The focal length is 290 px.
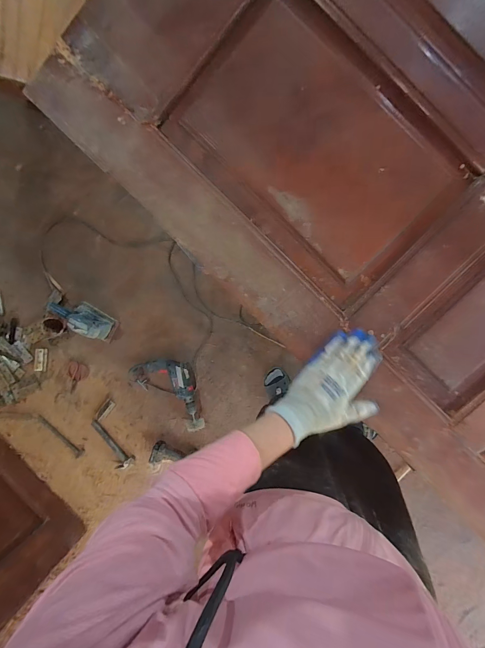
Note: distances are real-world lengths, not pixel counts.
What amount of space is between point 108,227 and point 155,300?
1.213 feet

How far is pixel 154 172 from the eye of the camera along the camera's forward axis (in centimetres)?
48.7

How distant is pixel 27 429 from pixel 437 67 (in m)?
1.84

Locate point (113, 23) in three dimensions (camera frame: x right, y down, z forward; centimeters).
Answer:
(-19.2, -44.4, 47.4)

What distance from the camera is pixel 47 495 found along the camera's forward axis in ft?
4.41

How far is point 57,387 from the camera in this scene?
1.35m

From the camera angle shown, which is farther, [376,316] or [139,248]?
[139,248]

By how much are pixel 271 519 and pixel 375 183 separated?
1.691ft

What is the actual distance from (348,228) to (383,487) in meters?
0.59

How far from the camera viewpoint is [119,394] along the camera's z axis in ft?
4.31

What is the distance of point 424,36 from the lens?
0.45 meters

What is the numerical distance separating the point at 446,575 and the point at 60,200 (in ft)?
7.72

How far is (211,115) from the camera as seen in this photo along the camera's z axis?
47.9cm

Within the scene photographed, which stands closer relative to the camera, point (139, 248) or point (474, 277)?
point (474, 277)

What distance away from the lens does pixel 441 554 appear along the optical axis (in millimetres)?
1282

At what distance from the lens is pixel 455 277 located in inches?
18.35

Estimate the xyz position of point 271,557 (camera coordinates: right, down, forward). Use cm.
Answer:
(3.0, 23.9, 28.5)

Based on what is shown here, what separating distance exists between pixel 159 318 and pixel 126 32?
36.35 inches

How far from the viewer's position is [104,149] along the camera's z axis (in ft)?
1.57

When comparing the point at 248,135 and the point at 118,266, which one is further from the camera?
the point at 118,266

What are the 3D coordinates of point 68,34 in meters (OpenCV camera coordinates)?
(-0.263, -0.434, 0.480)
